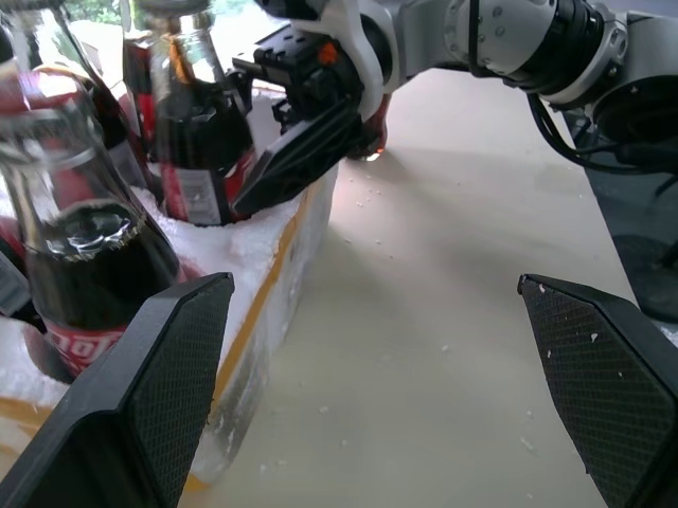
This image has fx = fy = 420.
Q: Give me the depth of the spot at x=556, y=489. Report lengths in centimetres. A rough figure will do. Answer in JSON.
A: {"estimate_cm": 21}
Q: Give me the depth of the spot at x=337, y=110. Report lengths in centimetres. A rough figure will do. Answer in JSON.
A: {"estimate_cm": 20}
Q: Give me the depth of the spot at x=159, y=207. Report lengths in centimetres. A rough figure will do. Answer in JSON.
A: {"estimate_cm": 21}
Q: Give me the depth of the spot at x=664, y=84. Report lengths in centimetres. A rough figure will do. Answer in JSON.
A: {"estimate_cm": 24}
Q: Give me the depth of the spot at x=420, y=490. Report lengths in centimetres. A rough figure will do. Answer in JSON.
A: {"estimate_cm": 21}
